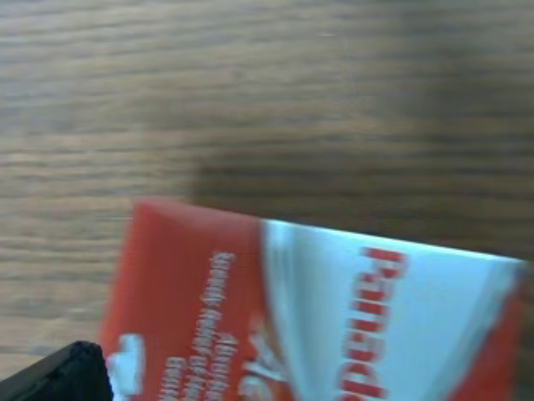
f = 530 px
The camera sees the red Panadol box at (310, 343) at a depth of 11 cm.
